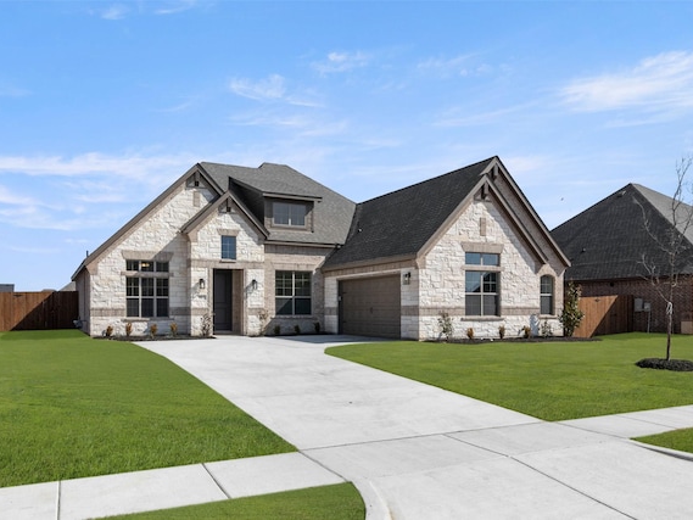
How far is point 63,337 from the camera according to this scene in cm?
2392

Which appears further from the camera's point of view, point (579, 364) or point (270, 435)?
point (579, 364)

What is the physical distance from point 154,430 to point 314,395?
392 cm

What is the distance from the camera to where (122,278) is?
24.3 meters

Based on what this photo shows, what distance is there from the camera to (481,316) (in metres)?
24.5

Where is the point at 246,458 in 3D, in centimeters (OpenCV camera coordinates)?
(-124, 246, 731)

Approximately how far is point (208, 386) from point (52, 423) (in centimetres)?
382

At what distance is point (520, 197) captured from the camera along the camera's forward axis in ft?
87.4

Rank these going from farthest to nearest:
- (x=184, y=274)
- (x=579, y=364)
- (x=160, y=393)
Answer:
(x=184, y=274), (x=579, y=364), (x=160, y=393)

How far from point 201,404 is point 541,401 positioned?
6119mm

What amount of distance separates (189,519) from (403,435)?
4057mm

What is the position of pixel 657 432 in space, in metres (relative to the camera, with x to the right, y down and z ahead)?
(4.56, 2.54, 8.69)

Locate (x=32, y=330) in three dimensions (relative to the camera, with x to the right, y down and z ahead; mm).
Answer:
(-15562, 3496, 29153)

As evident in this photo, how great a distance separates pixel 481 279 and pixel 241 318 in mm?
10481

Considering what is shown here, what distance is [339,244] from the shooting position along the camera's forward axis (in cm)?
2876

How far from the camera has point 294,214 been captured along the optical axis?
2836 cm

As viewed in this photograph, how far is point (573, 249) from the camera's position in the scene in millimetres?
37388

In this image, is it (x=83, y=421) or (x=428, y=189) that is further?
(x=428, y=189)

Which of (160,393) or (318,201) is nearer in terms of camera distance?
(160,393)

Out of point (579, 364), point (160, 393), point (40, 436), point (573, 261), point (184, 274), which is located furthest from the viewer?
point (573, 261)

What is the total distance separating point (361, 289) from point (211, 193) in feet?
26.1

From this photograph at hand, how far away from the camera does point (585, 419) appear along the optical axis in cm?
960

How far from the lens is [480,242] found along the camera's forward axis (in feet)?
79.9
